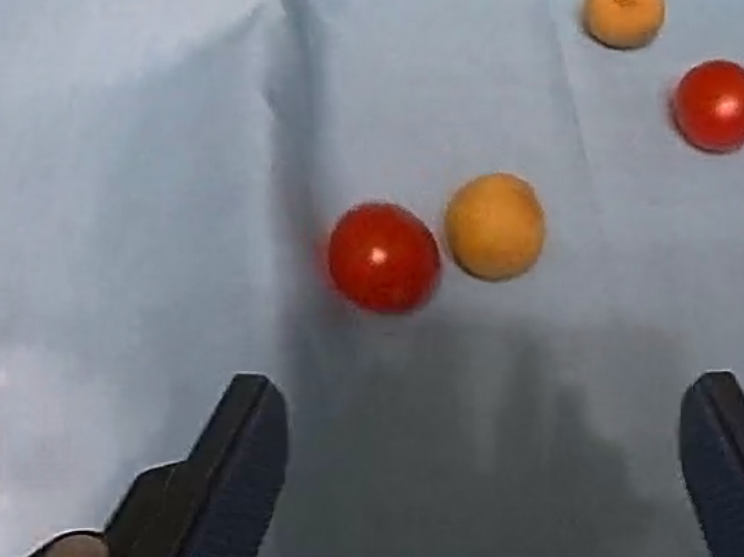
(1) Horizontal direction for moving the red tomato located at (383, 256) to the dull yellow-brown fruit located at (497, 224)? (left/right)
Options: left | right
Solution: right
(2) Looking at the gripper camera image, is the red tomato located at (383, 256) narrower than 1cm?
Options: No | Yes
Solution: No
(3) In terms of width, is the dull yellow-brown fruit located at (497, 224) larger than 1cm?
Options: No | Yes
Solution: Yes
